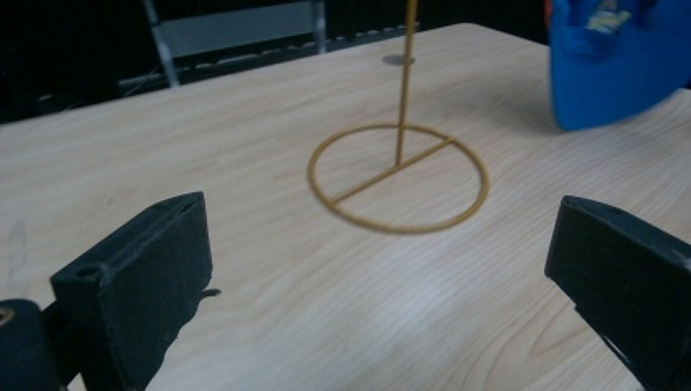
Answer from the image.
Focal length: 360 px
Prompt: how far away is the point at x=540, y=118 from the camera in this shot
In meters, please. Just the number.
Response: 0.402

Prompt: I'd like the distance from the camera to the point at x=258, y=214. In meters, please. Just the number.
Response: 0.282

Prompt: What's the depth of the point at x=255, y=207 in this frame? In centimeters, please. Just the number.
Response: 28.8

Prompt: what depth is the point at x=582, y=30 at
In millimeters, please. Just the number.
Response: 338

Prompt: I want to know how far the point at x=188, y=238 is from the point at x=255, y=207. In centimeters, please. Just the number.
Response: 21.2

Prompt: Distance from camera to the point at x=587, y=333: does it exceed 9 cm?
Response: yep

